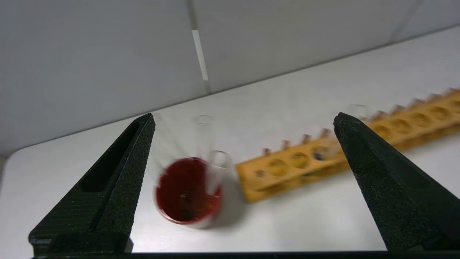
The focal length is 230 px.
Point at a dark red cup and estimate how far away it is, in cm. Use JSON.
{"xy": [187, 207], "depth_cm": 34.2}
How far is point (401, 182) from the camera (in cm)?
7.5
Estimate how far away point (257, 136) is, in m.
0.408
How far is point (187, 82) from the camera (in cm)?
41.2
